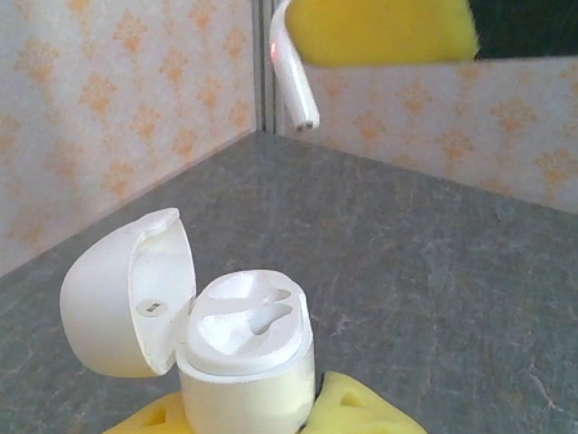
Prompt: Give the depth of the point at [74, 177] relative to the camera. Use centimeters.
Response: Somewhere near 64.5 cm.

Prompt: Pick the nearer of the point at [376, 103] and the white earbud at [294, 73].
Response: The white earbud at [294, 73] is nearer the lens.

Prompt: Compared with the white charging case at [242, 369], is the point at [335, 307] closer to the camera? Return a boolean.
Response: False

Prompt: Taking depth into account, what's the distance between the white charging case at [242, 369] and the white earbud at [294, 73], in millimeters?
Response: Roughly 69 mm.

